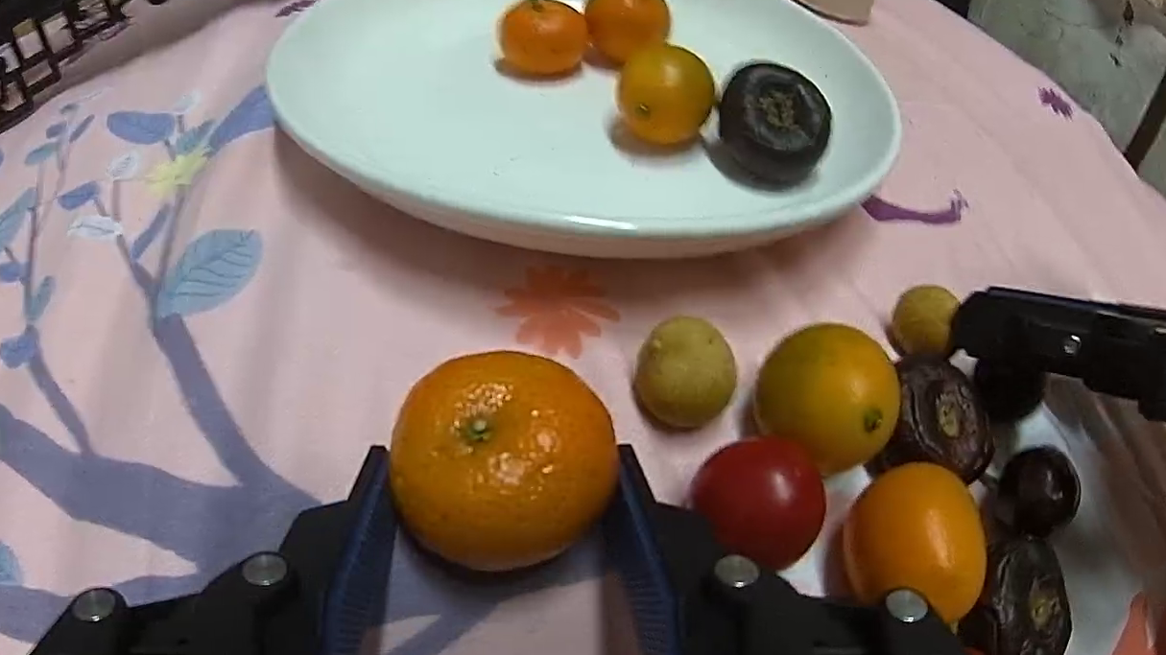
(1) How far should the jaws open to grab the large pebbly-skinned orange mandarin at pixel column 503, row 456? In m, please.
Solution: approx. 0.042 meters
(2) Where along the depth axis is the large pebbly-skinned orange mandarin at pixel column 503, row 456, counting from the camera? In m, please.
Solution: approx. 0.098 meters
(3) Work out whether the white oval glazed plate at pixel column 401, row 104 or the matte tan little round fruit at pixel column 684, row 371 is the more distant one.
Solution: the white oval glazed plate
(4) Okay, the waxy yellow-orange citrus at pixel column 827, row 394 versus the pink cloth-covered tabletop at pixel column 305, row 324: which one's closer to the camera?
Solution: the waxy yellow-orange citrus
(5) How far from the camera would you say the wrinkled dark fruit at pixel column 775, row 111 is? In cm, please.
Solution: approx. 17.7 centimeters
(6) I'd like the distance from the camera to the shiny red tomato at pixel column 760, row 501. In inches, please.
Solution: approx. 4.0 inches
